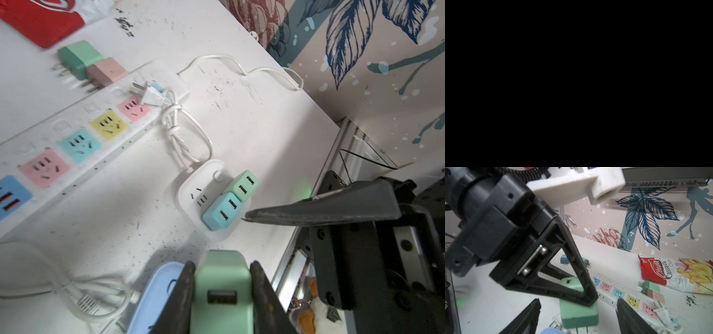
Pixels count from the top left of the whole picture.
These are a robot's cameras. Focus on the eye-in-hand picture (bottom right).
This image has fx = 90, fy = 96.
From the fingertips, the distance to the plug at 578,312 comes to 0.3 in.
